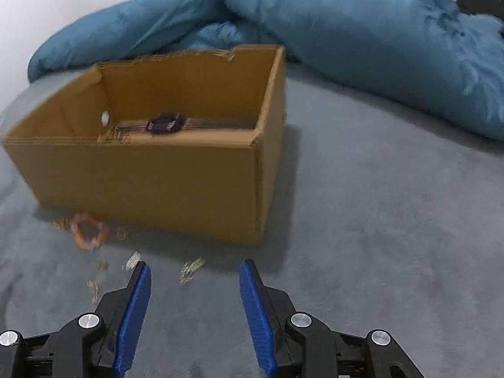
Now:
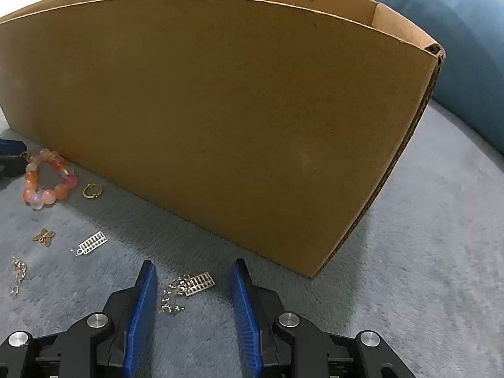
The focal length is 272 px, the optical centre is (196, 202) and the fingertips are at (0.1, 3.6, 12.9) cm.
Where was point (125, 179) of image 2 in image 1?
[140, 221]
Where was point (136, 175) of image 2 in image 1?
[145, 216]
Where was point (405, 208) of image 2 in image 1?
[324, 190]
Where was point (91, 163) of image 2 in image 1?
[115, 215]
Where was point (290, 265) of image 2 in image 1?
[248, 243]
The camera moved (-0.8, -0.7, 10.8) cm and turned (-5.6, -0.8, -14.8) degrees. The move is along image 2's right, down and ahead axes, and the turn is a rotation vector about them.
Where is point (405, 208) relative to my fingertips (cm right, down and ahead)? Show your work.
Match in image 1: (324, 190)
Lens distortion: too large to triangulate
Estimated depth: about 14.4 cm
Right of the camera: about 14.2 cm
Down from the camera: about 0.4 cm
From the fingertips = (right, down, depth) - fingertips = (14.2, 0.4, 14.4) - (0.1, 3.6, 12.9) = (14.1, -3.2, 1.5) cm
Between the fingers? no
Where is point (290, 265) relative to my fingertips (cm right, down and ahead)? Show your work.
Match in image 1: (248, 243)
Lens distortion: too large to triangulate
Estimated depth: about 11.9 cm
Right of the camera: about 4.3 cm
Down from the camera: about 2.9 cm
From the fingertips = (right, down, depth) - fingertips = (4.3, 2.9, 11.9) - (0.1, 3.6, 12.9) = (4.2, -0.7, -1.0) cm
Between the fingers? maybe
